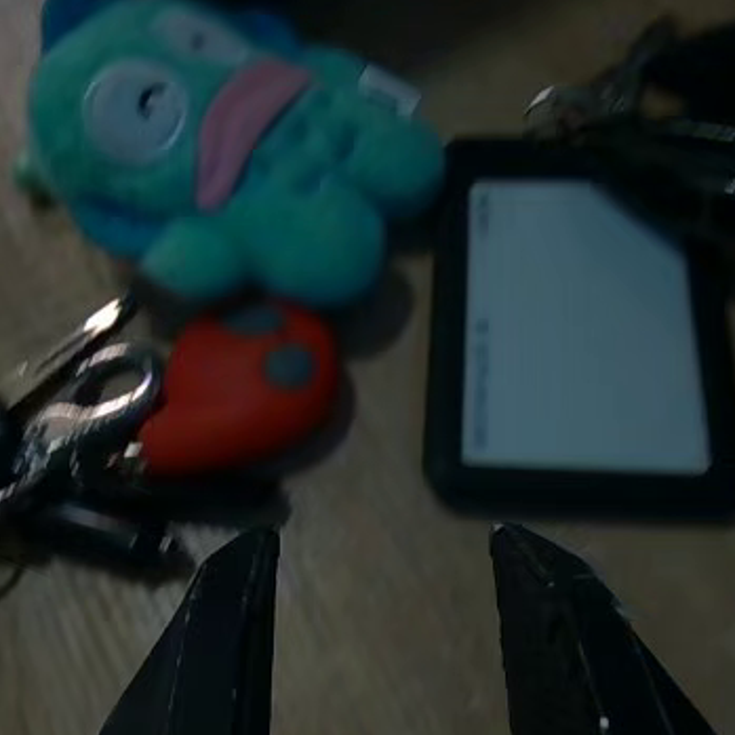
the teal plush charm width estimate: 10.0 centimeters
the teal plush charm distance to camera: 19.5 centimeters
